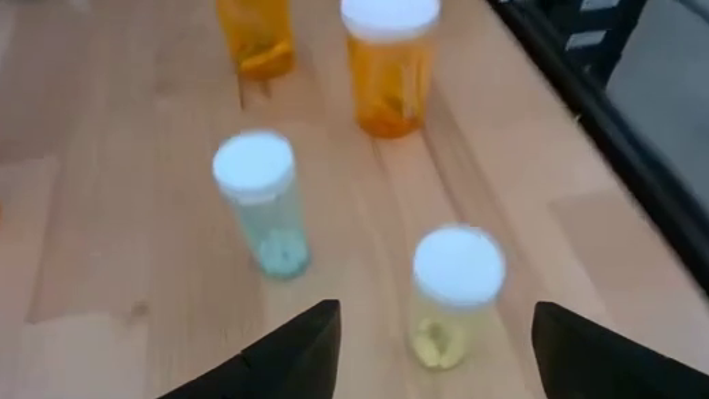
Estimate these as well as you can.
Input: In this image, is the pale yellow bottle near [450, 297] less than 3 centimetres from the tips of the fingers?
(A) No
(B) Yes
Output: B
